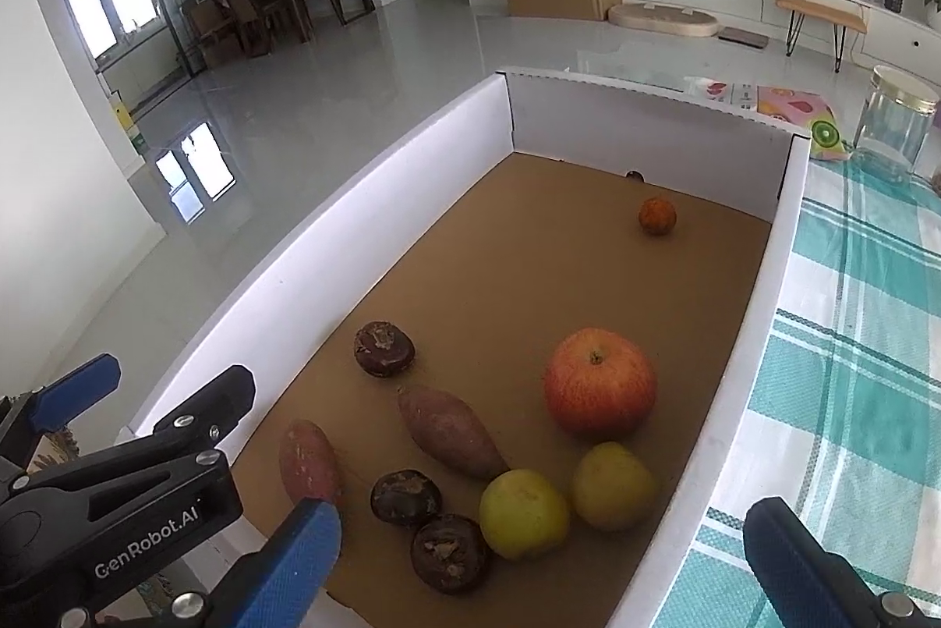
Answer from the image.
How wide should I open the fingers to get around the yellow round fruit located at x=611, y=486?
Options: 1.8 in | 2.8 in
1.8 in

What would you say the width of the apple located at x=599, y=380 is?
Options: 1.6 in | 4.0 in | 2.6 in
2.6 in

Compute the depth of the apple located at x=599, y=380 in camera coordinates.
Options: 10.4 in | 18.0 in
10.4 in

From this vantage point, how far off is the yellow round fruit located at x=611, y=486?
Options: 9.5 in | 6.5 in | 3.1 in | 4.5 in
9.5 in

